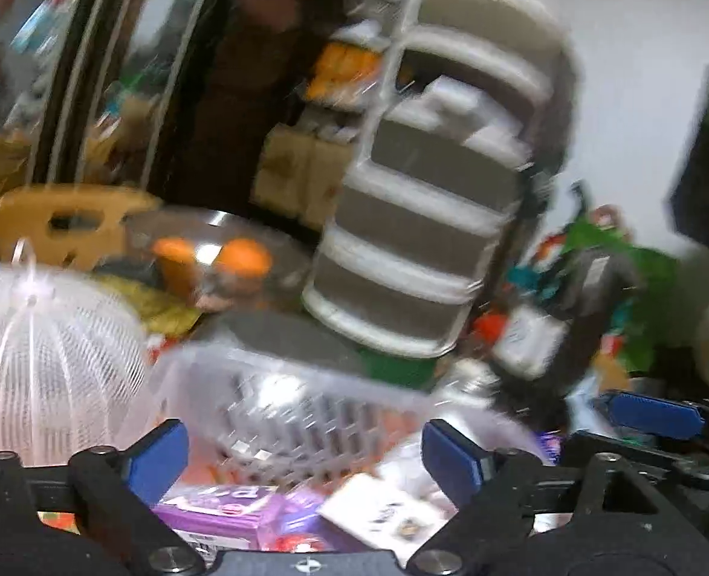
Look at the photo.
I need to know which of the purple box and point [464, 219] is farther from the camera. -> point [464, 219]
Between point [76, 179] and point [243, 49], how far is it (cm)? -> ~57.4 centimetres
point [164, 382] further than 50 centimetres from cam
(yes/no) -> no
